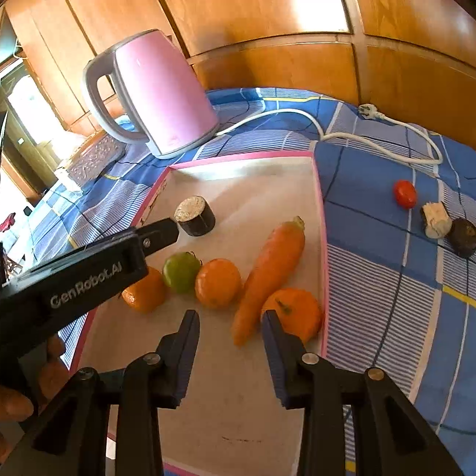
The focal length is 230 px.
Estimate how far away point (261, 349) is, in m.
0.14
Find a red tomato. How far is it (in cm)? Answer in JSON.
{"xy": [404, 192], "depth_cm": 16.8}
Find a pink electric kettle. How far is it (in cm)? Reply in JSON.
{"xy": [160, 95], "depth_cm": 27.2}
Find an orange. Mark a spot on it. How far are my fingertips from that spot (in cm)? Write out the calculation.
Where the fingertips would meet: at (231, 317), depth ≈ 12.9 cm
Orange: at (217, 285), depth ≈ 15.4 cm
Forward = object depth − fingertip depth = 15.4 − 12.9 = 2.5 cm
Right of the fingertips ≈ -1.0 cm
Down from the fingertips ≈ -1.6 cm
Total distance = √(forward² + right² + down²) = √(2.5² + (-1.0)² + (-1.6)²) = 3.1 cm
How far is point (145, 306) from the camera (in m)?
0.17
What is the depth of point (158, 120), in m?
0.30
